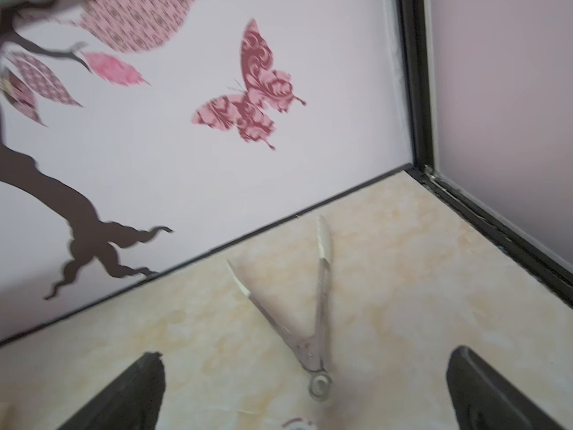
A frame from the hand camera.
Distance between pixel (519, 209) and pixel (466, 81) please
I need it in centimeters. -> 18.1 cm
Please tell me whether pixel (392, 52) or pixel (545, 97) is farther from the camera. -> Pixel (392, 52)
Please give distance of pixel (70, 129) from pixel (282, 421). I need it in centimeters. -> 47.1 cm
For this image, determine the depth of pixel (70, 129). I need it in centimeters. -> 45.9 cm
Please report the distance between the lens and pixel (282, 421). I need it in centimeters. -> 29.6 cm
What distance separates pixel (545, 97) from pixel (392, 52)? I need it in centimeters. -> 26.2 cm
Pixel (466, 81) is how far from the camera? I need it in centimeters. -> 39.0 cm
